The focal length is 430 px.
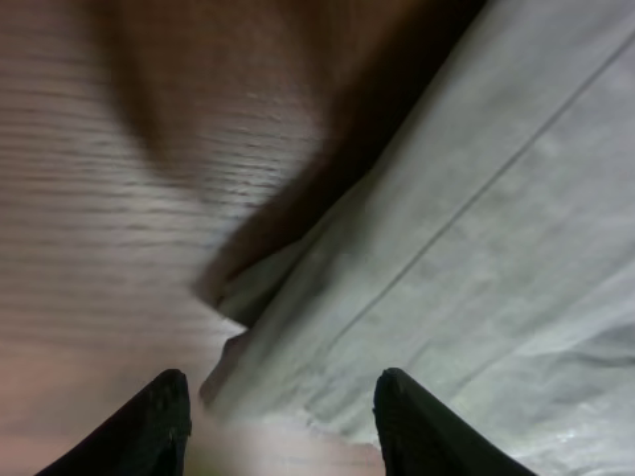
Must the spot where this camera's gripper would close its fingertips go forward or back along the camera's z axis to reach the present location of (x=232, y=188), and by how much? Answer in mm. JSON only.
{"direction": "forward", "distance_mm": 29}

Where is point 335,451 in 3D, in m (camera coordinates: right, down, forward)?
(0.008, 0.102, 0.205)

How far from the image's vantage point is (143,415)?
0.067 metres

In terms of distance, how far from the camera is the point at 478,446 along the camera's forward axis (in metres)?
0.062

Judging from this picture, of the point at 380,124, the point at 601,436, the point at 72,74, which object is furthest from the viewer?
the point at 601,436

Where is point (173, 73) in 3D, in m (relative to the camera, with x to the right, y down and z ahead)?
(-0.036, -0.041, 0.104)

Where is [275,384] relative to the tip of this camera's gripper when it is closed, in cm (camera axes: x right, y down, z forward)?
(-0.8, 2.3, 7.2)

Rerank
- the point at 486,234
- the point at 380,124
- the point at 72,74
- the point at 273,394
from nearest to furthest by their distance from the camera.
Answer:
the point at 72,74
the point at 380,124
the point at 486,234
the point at 273,394

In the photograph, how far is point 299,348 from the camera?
0.515ft

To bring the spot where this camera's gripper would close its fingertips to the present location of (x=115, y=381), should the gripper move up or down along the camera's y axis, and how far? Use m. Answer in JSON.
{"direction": "down", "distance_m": 0.020}

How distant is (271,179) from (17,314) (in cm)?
9.4

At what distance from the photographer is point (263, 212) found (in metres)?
0.130

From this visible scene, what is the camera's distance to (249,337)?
0.153 meters

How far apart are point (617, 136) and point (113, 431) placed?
0.159 meters

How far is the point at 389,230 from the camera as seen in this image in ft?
0.451

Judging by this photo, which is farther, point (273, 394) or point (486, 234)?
point (273, 394)

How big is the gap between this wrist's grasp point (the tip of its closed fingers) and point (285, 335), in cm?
5.7

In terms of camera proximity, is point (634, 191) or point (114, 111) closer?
point (114, 111)

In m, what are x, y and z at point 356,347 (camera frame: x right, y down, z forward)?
(0.014, 0.041, 0.164)

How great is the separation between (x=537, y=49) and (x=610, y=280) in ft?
0.331

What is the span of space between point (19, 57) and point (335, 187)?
88 mm

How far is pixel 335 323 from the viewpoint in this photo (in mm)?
154

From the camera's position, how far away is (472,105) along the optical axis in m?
0.123

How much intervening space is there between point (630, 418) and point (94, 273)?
0.230 m

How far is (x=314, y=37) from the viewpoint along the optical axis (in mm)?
107

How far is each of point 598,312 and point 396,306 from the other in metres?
0.086
